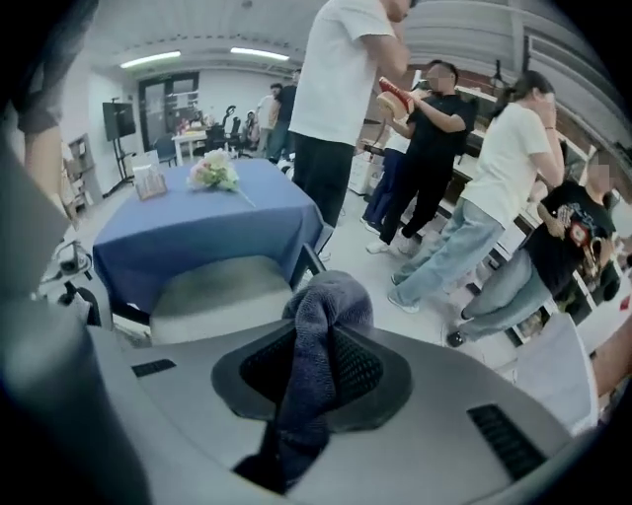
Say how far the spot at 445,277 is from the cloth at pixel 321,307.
Just about 898 millimeters.
